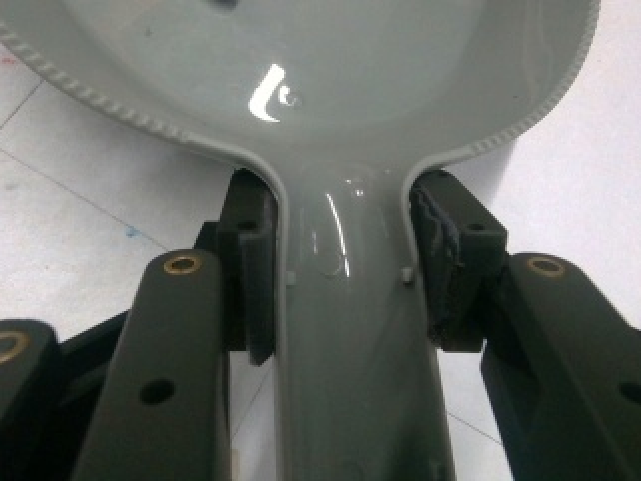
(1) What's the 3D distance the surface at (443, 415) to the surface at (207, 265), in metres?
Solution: 0.052
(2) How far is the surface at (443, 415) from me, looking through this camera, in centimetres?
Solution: 8.1
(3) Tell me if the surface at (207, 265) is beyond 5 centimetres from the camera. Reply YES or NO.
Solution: YES.
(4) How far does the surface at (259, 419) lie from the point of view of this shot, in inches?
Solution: 4.4
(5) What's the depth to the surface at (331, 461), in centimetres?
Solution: 7.6
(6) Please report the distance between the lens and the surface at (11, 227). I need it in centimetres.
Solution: 10.7
